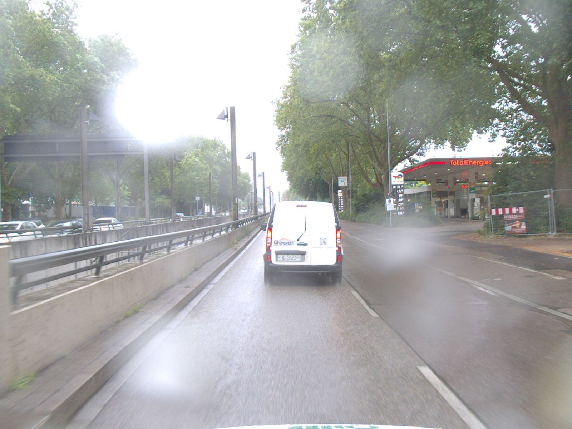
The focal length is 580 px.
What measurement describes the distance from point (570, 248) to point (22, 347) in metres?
18.2

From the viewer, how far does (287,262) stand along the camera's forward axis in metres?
12.0

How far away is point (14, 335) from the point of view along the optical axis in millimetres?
4553

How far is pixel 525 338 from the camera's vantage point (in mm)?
7332

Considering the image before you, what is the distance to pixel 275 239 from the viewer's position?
1199 cm

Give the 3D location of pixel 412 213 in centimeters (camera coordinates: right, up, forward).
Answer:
(1094, 8, 4978)

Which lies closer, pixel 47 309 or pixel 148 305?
pixel 47 309

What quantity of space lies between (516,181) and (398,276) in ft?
50.8

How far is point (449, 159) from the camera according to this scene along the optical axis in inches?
2152

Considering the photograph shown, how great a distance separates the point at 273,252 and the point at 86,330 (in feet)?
20.1

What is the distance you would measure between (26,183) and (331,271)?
55692 mm

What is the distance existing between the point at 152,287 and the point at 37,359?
4.35m

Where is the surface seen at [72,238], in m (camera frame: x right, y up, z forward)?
(-10.08, -1.08, 27.64)

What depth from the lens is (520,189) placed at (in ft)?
88.9

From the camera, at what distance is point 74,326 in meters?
5.83

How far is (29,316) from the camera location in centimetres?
473

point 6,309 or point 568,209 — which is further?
point 568,209

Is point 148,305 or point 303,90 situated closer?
point 148,305

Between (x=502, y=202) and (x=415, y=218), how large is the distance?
15.3 metres

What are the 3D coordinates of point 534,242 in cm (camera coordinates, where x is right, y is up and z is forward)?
(955, -101, 2190)

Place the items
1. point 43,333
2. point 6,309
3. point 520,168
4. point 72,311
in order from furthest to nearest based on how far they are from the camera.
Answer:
point 520,168 → point 72,311 → point 43,333 → point 6,309

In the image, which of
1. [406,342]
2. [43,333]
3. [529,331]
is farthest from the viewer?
[529,331]

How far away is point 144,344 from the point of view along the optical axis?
6513mm
